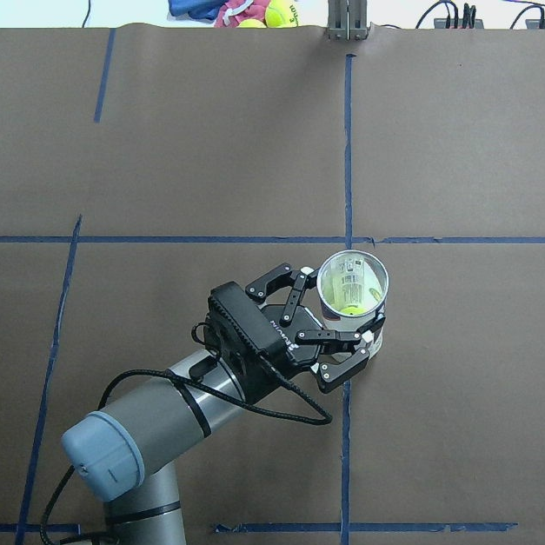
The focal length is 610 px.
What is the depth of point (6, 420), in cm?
79.7
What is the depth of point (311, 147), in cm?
95.4
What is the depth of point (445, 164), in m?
0.943
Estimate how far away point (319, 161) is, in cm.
94.2
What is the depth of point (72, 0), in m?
1.202
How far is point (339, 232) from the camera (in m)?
0.903
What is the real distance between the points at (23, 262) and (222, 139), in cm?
34.4
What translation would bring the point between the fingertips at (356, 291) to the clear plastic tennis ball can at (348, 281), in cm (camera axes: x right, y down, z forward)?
-1.1, -1.4, 3.8
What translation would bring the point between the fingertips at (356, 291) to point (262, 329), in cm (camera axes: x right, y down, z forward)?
-8.1, 3.8, -15.0
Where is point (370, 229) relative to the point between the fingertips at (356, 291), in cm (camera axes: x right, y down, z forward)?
1.9, -10.1, 22.3
